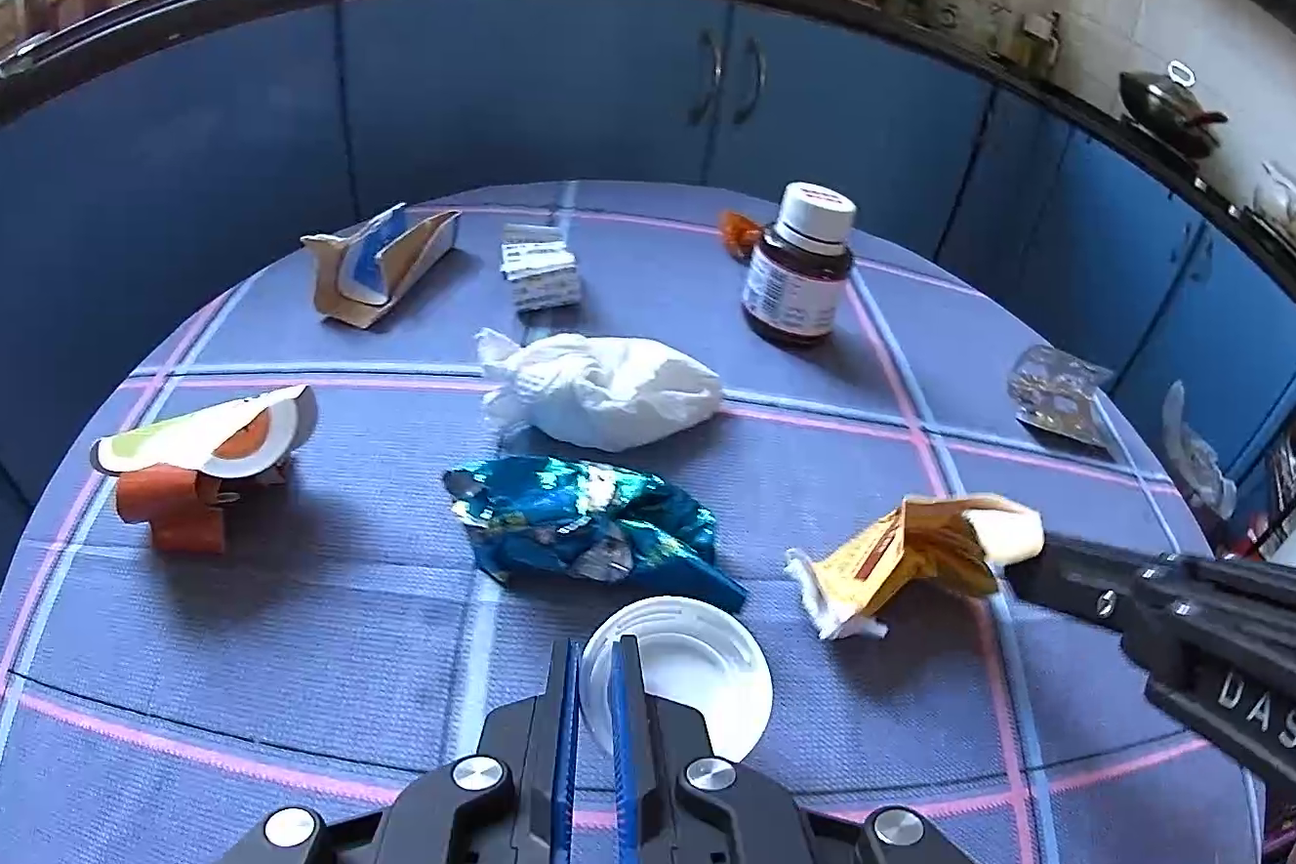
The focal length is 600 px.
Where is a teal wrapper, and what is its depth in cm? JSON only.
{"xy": [594, 521], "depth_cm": 15.7}
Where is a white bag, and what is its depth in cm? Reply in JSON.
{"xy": [599, 393], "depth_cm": 18.7}
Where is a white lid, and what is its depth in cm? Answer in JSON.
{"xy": [703, 658], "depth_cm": 12.8}
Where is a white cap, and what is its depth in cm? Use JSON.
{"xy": [817, 213], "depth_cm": 21.0}
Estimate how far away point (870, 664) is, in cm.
16.4
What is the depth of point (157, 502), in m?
0.14
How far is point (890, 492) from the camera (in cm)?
20.8
